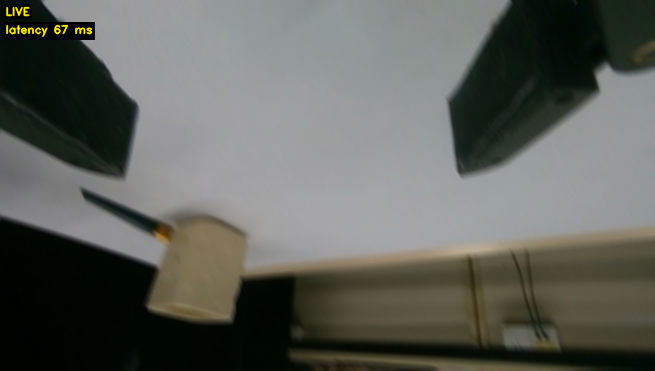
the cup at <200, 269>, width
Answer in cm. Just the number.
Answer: 9.6
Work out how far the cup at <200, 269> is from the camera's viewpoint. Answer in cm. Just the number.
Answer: 37.5
